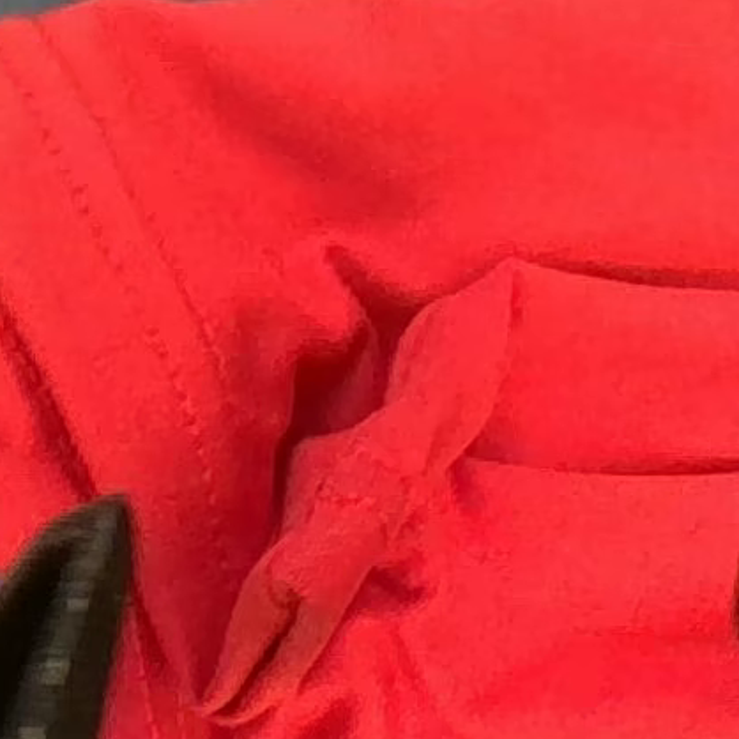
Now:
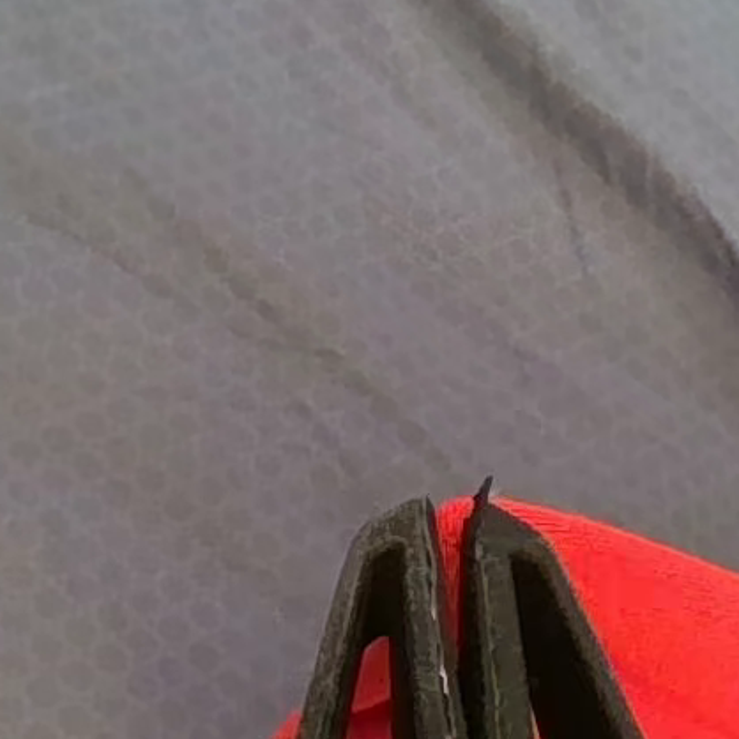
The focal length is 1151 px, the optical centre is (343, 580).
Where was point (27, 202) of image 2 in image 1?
out of view
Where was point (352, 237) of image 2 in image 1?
out of view
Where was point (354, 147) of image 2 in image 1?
out of view
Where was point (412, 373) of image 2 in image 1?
out of view
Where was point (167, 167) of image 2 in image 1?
out of view
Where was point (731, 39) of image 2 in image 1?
out of view
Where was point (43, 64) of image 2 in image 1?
out of view
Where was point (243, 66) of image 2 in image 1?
out of view
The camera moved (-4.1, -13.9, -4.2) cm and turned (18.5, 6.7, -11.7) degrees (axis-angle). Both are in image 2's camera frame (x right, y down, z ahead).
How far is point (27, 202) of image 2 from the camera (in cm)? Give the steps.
In image 1: out of view, so can't triangulate
Depth ≈ 26.2 cm
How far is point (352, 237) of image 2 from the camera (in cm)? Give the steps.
In image 1: out of view, so can't triangulate
Depth ≈ 28.0 cm
